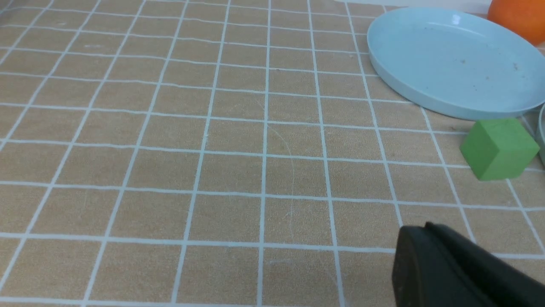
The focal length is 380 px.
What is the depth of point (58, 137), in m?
0.268
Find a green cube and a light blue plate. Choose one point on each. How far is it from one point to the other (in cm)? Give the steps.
Green cube: at (498, 149), depth ≈ 26.7 cm
Light blue plate: at (455, 60), depth ≈ 40.0 cm
Gap in the image plane ≈ 10.0 cm
Depth gap = 40.0 − 26.7 = 13.3 cm
Straight-line distance = √(gap in the image plane² + depth gap²) = √(10.0² + 13.3²) = 16.6 cm
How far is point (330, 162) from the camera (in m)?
0.284
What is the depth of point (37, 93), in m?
0.297
